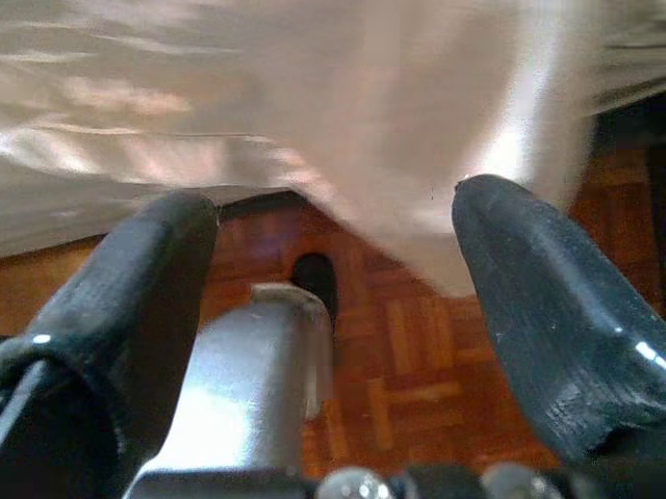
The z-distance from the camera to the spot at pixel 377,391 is 710 mm.
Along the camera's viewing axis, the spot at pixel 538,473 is 46 mm out.
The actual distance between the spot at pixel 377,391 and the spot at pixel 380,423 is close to 61 mm.
